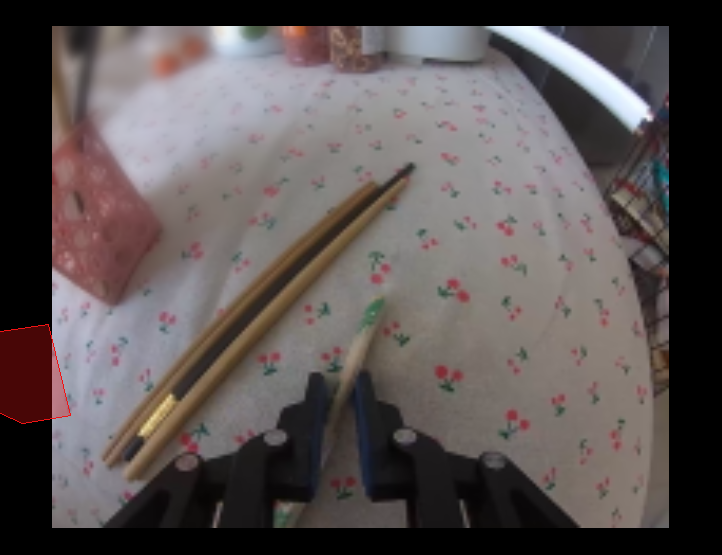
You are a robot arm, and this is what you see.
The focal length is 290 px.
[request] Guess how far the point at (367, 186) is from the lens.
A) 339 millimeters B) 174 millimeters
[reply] B) 174 millimeters
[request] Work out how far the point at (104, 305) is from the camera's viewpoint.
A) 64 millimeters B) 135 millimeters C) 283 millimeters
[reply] B) 135 millimeters
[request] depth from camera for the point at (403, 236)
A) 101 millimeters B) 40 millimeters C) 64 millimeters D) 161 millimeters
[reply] D) 161 millimeters
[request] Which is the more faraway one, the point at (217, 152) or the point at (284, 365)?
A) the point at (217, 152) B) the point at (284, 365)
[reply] A) the point at (217, 152)
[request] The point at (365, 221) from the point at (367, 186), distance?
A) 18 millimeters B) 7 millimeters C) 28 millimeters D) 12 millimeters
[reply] C) 28 millimeters
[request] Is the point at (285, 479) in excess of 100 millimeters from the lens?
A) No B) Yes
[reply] A) No
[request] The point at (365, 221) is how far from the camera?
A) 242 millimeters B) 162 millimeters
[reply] B) 162 millimeters
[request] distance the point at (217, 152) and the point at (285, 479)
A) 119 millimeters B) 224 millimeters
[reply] B) 224 millimeters
